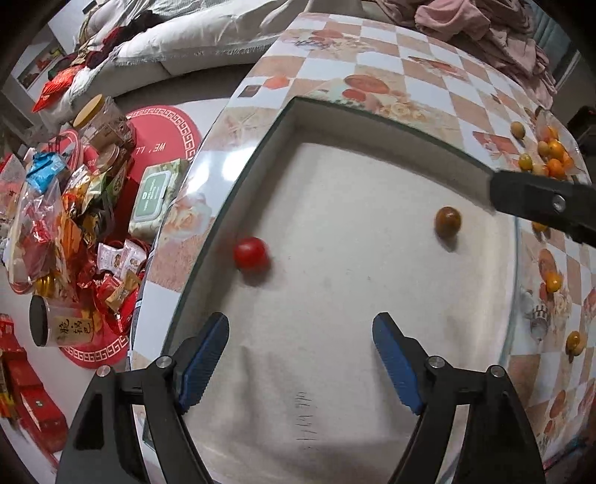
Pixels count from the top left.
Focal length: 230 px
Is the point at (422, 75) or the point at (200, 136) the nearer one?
point at (422, 75)

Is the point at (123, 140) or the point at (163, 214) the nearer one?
point at (163, 214)

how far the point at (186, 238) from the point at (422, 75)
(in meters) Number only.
0.353

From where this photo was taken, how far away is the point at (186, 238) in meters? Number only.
0.166

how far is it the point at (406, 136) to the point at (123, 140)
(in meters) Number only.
0.630

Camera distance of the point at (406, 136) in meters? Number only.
0.152

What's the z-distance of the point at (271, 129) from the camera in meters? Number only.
0.148

